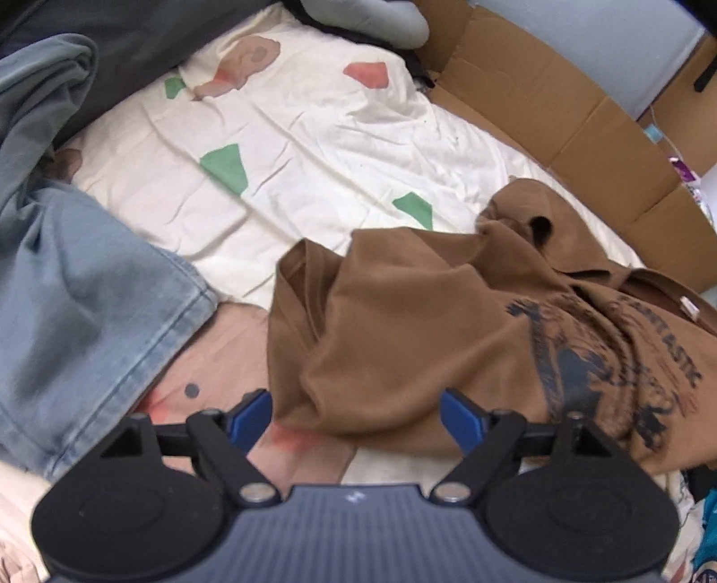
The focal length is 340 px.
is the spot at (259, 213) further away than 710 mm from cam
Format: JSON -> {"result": false}
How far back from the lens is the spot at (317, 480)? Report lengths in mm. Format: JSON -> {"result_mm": 219}
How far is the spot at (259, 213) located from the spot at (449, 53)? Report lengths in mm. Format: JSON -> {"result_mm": 581}
